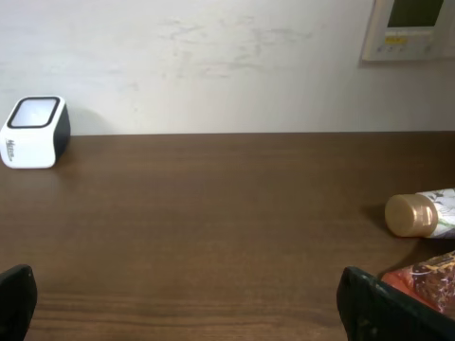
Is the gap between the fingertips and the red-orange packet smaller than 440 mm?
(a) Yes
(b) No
a
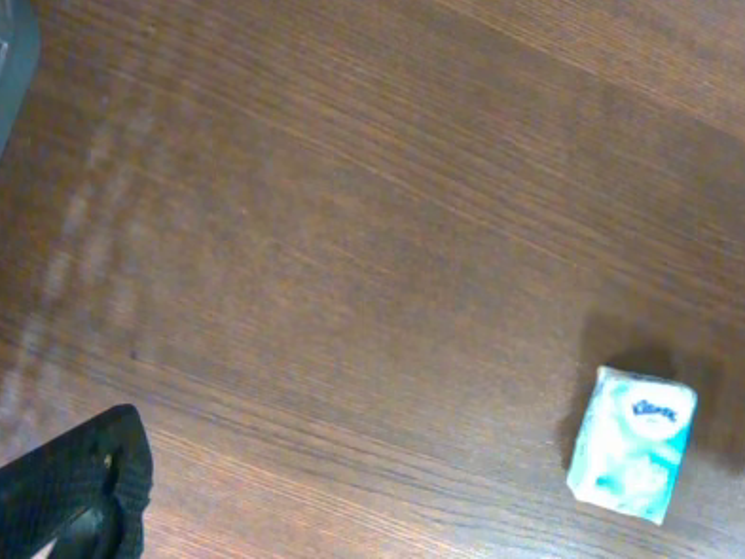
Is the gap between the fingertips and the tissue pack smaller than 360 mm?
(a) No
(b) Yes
b
